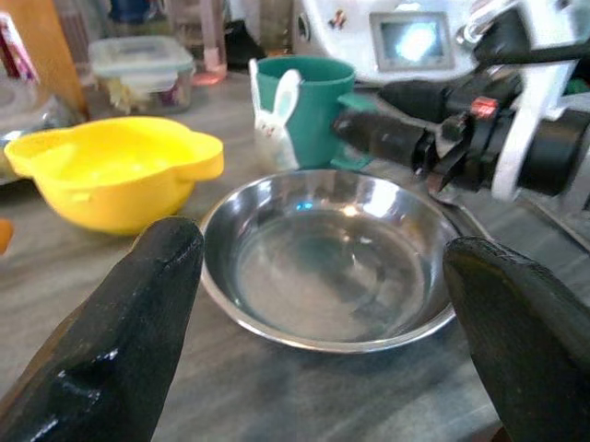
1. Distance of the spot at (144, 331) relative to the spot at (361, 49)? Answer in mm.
523 mm or so.
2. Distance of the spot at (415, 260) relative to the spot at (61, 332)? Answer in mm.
212 mm or so.
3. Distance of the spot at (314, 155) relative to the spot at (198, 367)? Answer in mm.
170 mm or so.
